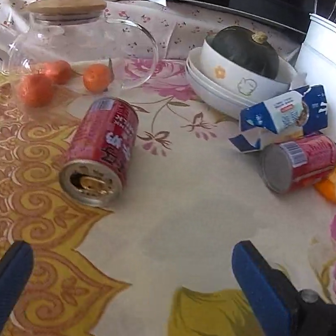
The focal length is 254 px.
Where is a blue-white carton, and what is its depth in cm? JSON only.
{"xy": [285, 115], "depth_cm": 21.3}
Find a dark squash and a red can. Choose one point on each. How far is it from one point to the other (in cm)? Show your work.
Dark squash: at (246, 52), depth ≈ 25.9 cm
Red can: at (99, 152), depth ≈ 17.0 cm
Gap across the image ≈ 20.8 cm
Depth gap = 25.9 − 17.0 = 8.9 cm
Straight-line distance = √(gap across the image² + depth gap²) = √(20.8² + 8.9²) = 22.6 cm
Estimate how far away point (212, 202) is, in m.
0.213
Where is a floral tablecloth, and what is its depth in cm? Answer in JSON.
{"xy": [184, 227], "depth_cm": 19.3}
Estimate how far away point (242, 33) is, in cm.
26.6
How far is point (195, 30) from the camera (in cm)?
38.1
